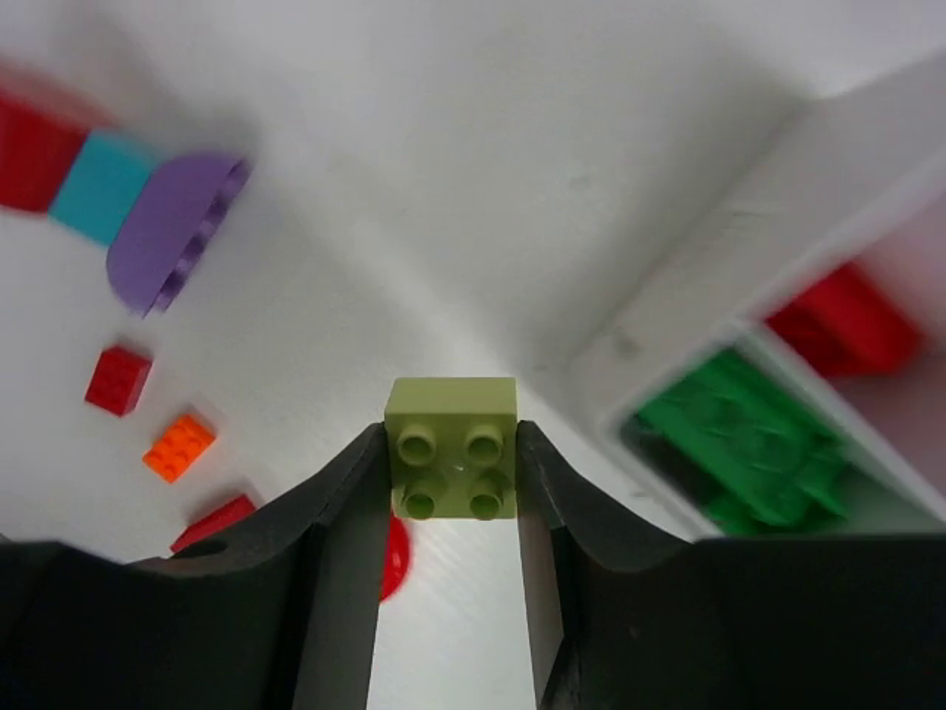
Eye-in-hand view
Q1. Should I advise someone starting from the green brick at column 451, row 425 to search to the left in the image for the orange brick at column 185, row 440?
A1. yes

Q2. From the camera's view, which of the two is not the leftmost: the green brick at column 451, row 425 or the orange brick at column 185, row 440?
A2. the green brick

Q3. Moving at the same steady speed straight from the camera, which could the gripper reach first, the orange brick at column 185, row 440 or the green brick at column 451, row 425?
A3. the green brick

